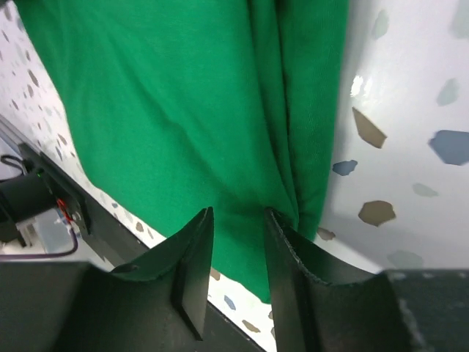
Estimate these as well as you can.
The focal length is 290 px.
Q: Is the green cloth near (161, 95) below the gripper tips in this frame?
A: No.
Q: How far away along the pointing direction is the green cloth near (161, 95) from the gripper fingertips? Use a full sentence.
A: The approach-axis offset between the TCP and the green cloth near (161, 95) is 1.9 inches.
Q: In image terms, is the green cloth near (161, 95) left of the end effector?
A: Yes.
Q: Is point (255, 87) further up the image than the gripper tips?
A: Yes.
